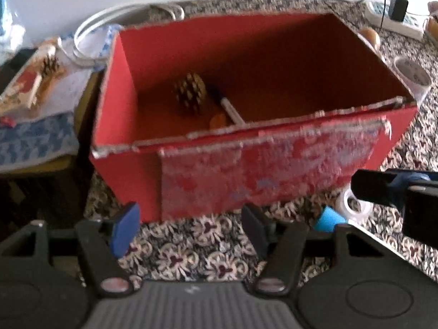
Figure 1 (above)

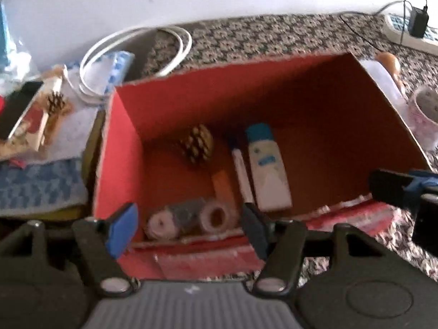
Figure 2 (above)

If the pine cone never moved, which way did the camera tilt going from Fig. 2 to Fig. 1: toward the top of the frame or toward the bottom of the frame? Toward the bottom of the frame
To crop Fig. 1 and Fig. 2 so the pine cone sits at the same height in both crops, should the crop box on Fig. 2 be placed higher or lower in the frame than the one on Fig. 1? Lower
